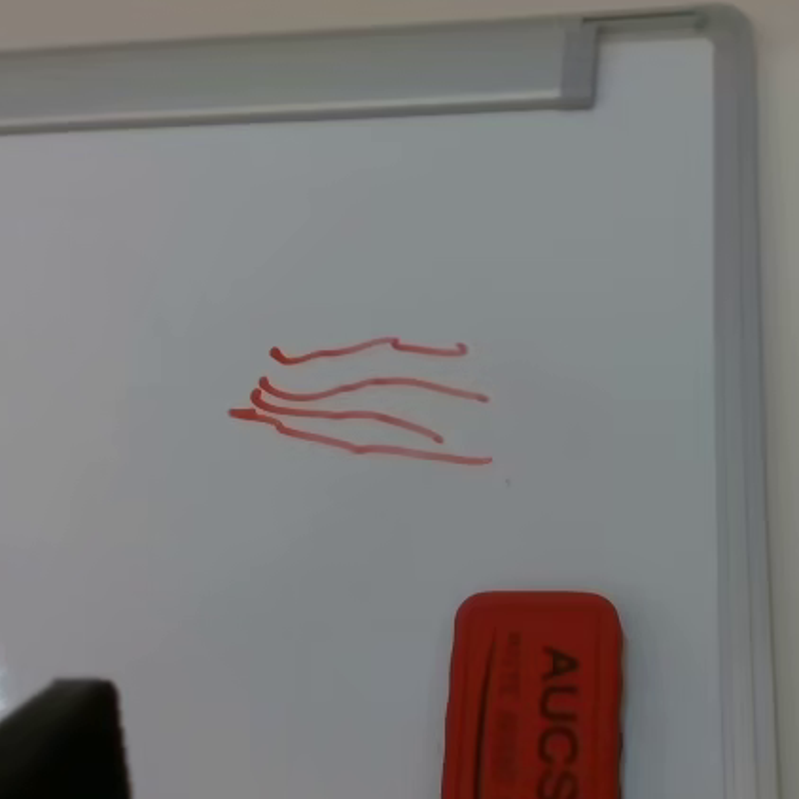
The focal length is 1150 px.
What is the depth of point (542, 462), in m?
0.451
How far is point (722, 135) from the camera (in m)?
0.502
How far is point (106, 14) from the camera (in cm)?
59.1
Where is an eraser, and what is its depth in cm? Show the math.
Position in the image: (532, 731)
Opposite edges: (445, 736), (619, 740)
Size in pixels = √((619 - 445)² + (740 - 736)²) = 174 px
Real size ≈ 5.8 cm
Distance = focal length × real size / size in pixels = 1150 × 5.8 / 174 = 38.3 cm
